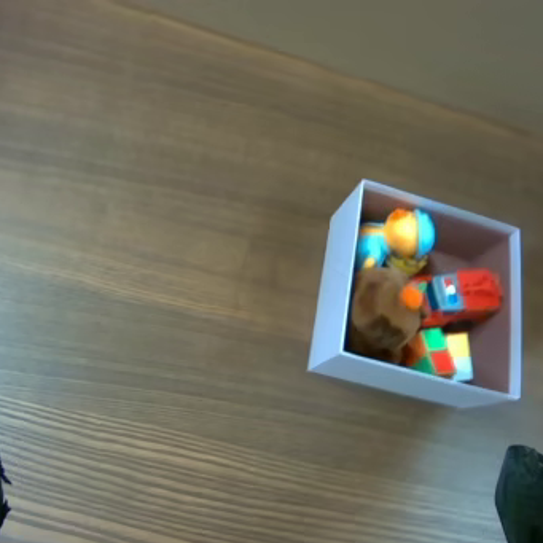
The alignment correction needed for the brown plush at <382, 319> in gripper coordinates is 11.7 cm right and 16.2 cm down.
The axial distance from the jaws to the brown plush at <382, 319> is 34.3 cm.
